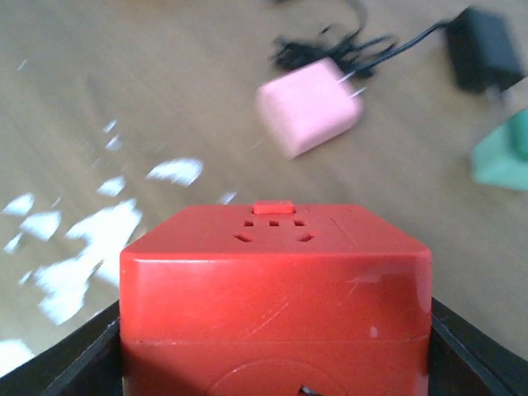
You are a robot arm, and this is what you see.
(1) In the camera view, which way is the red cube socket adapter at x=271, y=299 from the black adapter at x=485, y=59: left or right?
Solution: left
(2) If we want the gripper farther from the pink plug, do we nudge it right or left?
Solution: left
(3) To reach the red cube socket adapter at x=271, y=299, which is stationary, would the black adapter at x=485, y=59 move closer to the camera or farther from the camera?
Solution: closer
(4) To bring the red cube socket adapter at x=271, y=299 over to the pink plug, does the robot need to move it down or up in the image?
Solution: up
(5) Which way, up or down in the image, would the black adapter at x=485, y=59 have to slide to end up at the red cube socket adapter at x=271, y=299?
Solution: down
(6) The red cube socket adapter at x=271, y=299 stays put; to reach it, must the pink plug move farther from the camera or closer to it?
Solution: closer
